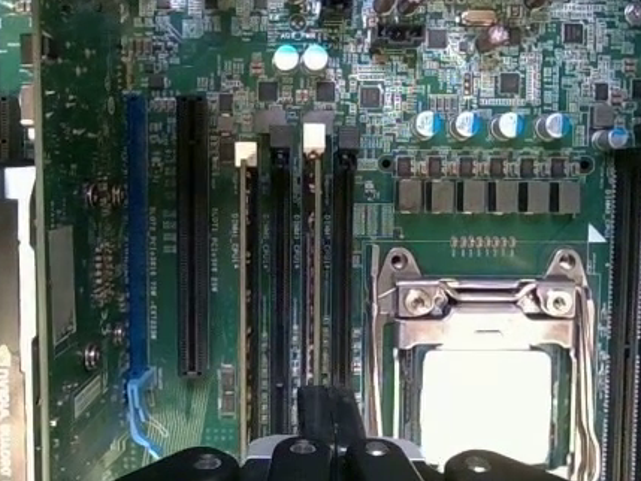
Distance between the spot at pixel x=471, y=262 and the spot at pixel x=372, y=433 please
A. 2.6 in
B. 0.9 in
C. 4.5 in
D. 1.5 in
A. 2.6 in
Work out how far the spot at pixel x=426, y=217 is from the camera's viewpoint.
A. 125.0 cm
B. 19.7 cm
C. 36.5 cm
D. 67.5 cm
B. 19.7 cm
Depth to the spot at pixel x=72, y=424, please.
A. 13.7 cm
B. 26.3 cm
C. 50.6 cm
A. 13.7 cm
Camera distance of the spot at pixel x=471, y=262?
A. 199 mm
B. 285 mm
A. 199 mm
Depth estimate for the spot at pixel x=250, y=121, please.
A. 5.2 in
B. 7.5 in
B. 7.5 in
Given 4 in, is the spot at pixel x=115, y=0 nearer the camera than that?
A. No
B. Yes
A. No
